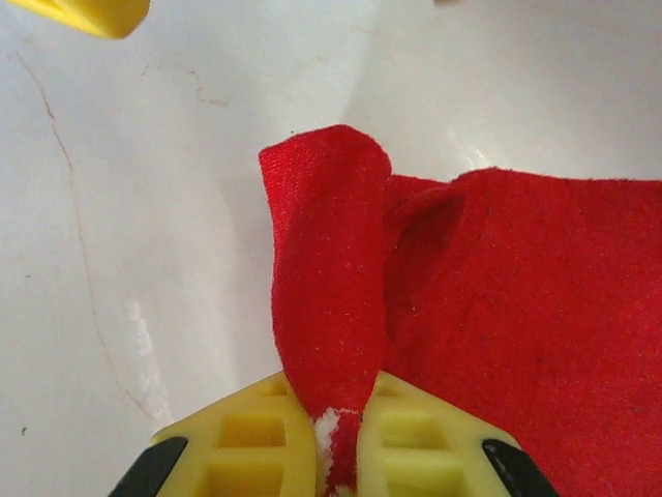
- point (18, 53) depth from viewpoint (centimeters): 15
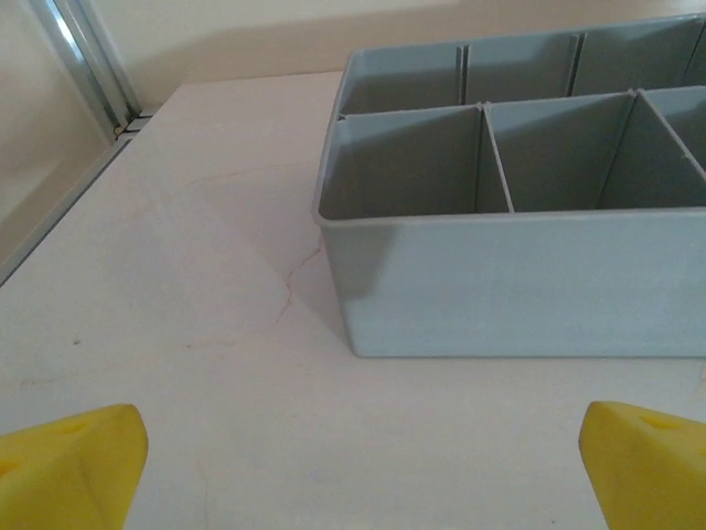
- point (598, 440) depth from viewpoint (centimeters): 9
